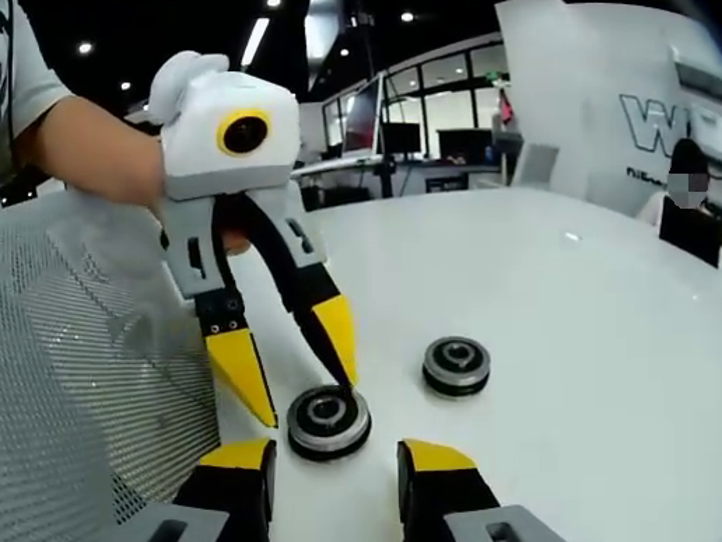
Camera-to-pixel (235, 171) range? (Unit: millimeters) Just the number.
138
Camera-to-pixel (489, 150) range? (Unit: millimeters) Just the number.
2316
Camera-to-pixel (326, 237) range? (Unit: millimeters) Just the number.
485
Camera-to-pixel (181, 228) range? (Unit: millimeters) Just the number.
135
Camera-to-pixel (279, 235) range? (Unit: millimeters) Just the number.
159
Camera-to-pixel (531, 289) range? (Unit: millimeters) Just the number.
281
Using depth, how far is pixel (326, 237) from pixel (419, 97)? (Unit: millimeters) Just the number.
4140
